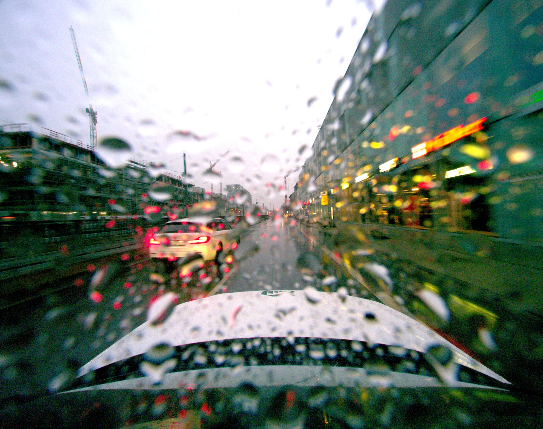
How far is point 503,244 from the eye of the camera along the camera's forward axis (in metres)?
7.45

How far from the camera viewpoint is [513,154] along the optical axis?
723 cm

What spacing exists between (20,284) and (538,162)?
1388 cm

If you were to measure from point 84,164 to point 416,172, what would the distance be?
25503 mm

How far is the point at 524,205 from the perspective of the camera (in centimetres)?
701

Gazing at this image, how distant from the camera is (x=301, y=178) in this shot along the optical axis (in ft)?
64.6

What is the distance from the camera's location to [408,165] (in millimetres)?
13017

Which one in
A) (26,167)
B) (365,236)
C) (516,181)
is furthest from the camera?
(26,167)

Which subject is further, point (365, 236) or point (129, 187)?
point (129, 187)

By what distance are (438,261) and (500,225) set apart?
458 centimetres

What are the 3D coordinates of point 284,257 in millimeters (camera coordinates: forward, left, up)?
(7056, -330, -1500)

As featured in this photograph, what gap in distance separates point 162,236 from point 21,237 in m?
2.41

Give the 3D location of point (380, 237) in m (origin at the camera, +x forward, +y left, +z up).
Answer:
(10.83, -5.61, -1.29)

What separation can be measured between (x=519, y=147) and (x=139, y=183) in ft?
274

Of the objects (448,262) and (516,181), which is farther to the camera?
(516,181)

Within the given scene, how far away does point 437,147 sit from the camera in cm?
614

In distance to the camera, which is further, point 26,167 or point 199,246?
point 26,167

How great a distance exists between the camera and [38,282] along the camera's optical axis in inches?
160

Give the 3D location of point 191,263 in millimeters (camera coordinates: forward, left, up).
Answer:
(4816, 1989, -1171)

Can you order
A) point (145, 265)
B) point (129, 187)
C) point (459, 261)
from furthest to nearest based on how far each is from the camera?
point (129, 187) → point (459, 261) → point (145, 265)

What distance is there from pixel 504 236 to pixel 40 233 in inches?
551

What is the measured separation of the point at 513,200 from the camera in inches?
287

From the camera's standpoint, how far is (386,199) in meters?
15.9
